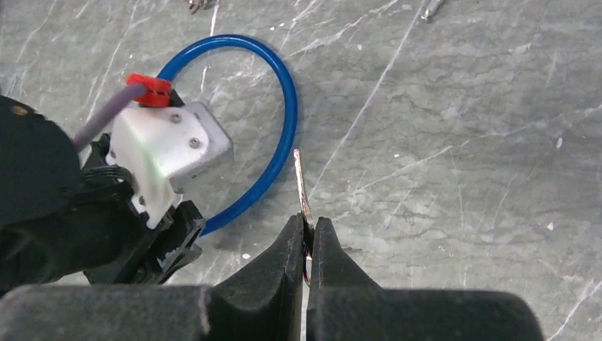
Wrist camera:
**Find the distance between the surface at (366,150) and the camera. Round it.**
Roughly 33cm.

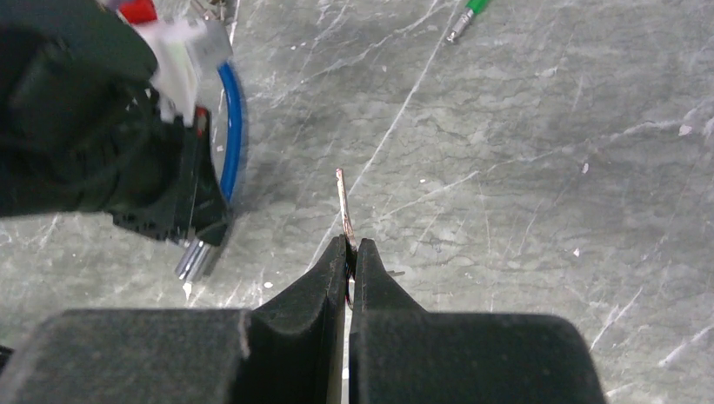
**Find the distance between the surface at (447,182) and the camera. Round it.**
Roughly 32cm.

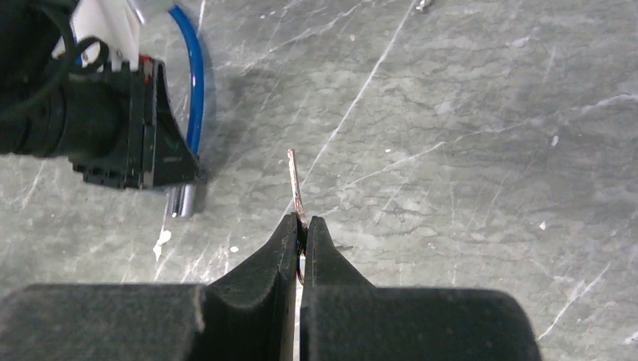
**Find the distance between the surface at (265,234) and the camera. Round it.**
Roughly 34cm.

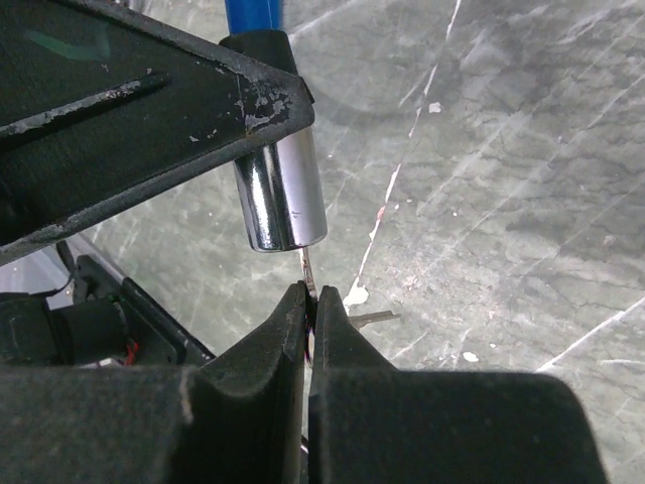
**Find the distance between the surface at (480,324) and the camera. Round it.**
Roughly 24cm.

